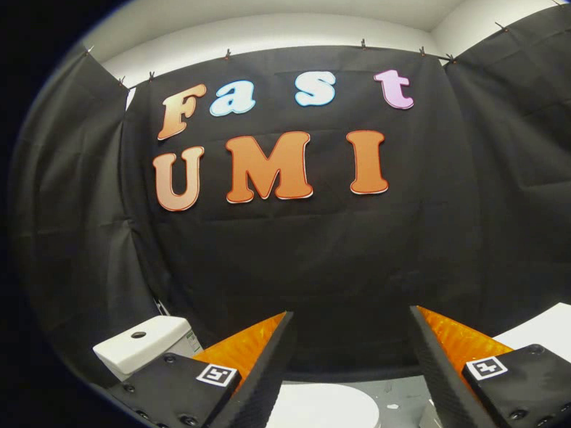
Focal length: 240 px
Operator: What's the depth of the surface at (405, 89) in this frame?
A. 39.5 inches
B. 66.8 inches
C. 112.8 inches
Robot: A
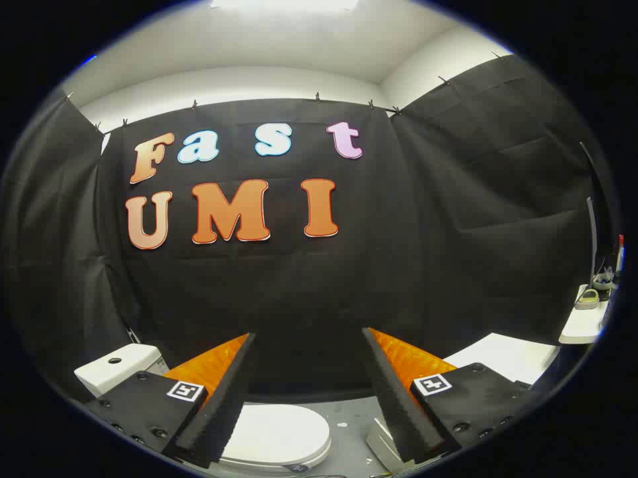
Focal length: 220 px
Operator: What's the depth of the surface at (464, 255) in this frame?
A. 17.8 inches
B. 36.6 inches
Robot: B
